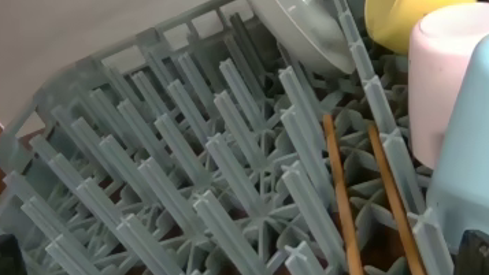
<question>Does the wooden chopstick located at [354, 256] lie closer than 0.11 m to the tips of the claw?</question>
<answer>No</answer>
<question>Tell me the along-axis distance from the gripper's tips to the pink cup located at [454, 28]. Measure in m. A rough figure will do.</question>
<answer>0.16 m from the fingertips.</answer>
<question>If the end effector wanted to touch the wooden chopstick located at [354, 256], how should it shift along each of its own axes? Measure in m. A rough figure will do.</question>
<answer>Go 0.06 m right, 0.12 m down and 0.12 m forward.</answer>
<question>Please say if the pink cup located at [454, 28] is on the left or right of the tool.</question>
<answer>I'd say right.</answer>
